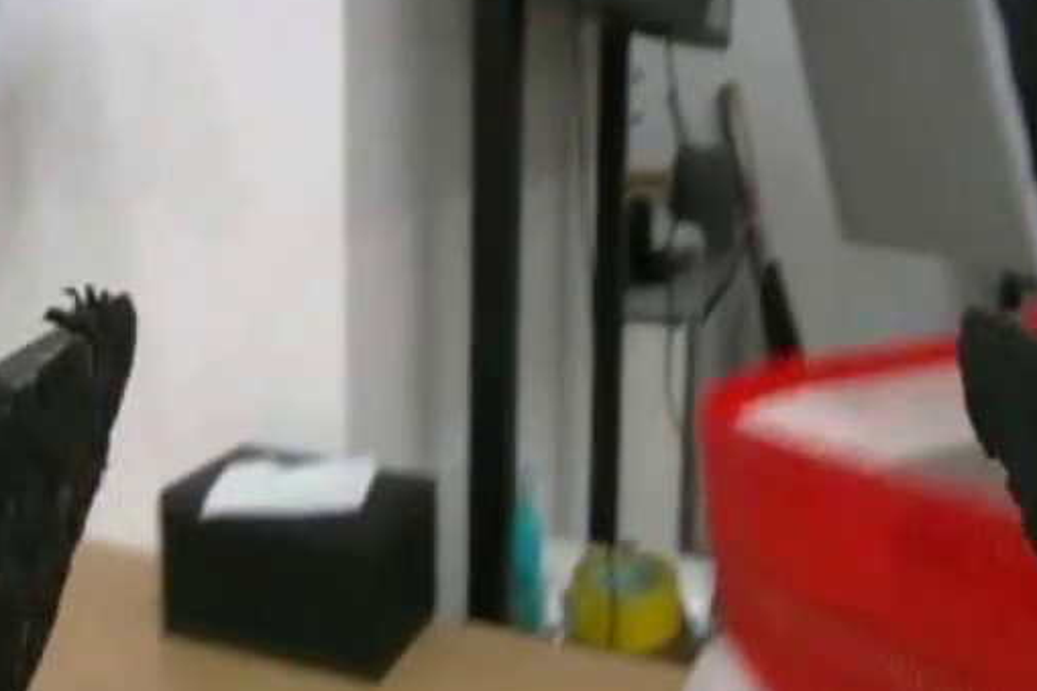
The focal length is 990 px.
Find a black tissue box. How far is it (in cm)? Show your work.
Position in the image: (326, 590)
Endpoints: (162, 536), (433, 584)
Span in the image = √((433 - 162)² + (584 - 536)²) = 275 px
Actual span ≈ 22.6 cm
Distance = focal length × actual span / span in the image = 990 × 22.6 / 275 = 81.4 cm
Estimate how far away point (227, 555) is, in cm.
80.2
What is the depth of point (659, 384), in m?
1.949
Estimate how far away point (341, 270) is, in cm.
89.5
